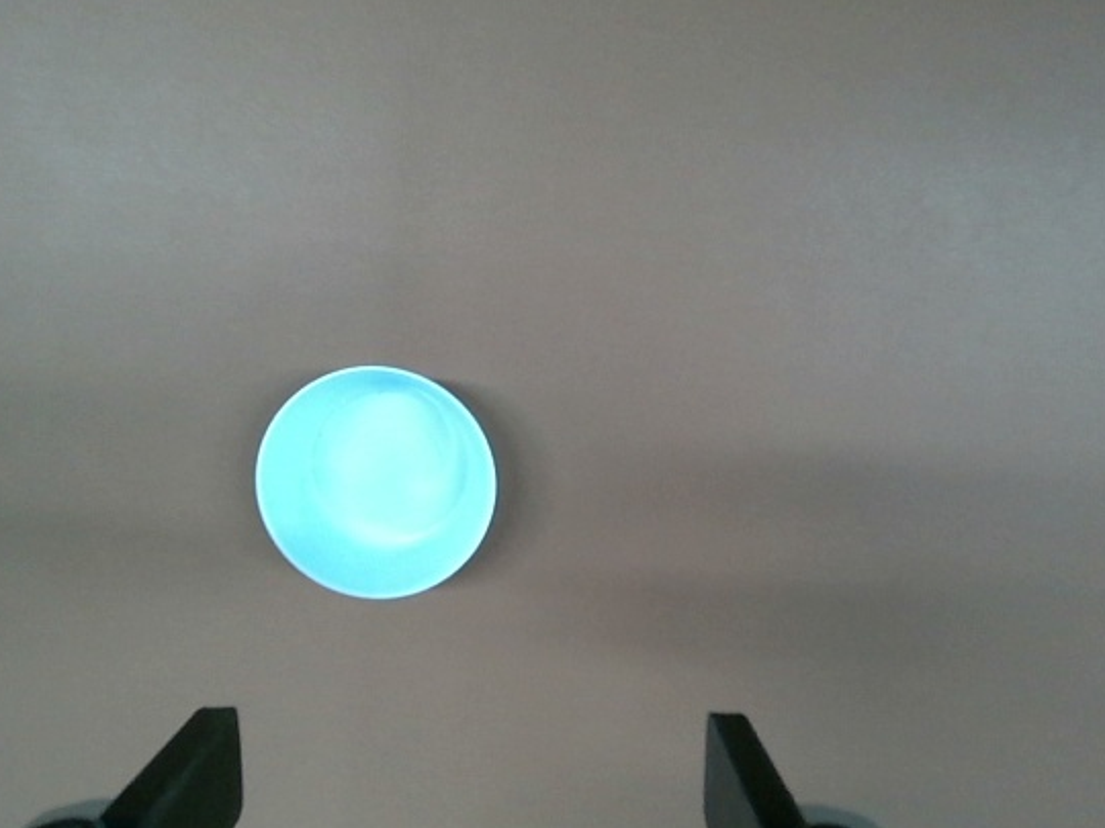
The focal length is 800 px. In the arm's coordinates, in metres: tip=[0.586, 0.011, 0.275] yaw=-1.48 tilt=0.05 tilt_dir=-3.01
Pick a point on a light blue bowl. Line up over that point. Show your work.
Light blue bowl: pixel (375, 471)
Going straight down, the gripper lands at: (507, 469)
Offset right in the picture ≈ -0.073 m
Offset up in the picture ≈ 0.000 m
Picture right, in the arm's axes = (cos(yaw), sin(yaw)) = (cos(-1.48), sin(-1.48)) = (0.091, -0.996)
Picture up, in the arm's axes = (-sin(yaw), cos(yaw)) = (0.996, 0.091)
Move = offset right × picture right + offset up × picture up = -0.073 × (0.091, -0.996) + 0.000 × (0.996, 0.091) = (-0.007, 0.073) m
New position = tip + move = (0.586, 0.011) + (-0.007, 0.073) = (0.579, 0.084) m
Length of the move = √((-0.007)² + 0.073²) = 0.073 m
Lined up before moving (within 0.02 m)? 0.073 ≥ 0.02, so no
